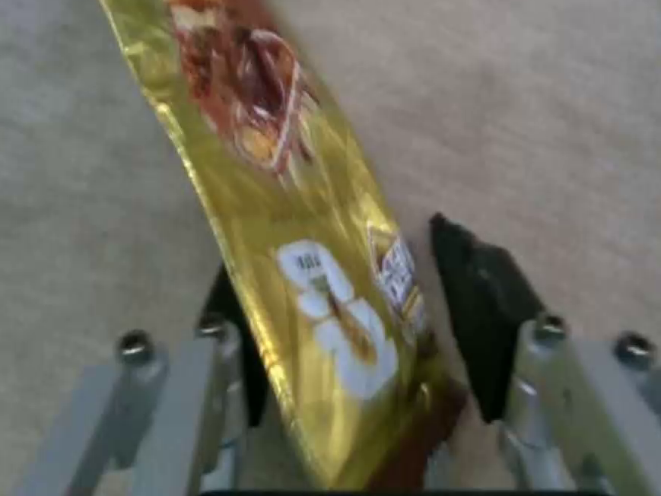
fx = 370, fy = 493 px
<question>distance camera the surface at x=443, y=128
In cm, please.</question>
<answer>14.2 cm</answer>
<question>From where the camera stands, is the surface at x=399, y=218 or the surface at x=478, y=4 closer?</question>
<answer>the surface at x=399, y=218</answer>
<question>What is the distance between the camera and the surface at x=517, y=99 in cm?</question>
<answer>14.6 cm</answer>
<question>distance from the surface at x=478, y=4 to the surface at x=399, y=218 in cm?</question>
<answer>8.5 cm</answer>
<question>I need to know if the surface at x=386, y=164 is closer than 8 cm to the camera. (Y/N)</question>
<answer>N</answer>
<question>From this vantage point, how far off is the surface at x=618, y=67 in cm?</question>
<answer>15.1 cm</answer>
